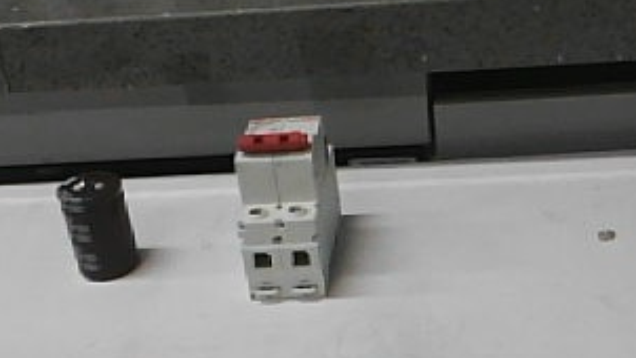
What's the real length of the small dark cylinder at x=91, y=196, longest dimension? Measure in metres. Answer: 0.051 metres.
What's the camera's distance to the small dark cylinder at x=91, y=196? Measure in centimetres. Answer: 48.0 centimetres.
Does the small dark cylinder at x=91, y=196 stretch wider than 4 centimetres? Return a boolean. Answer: False
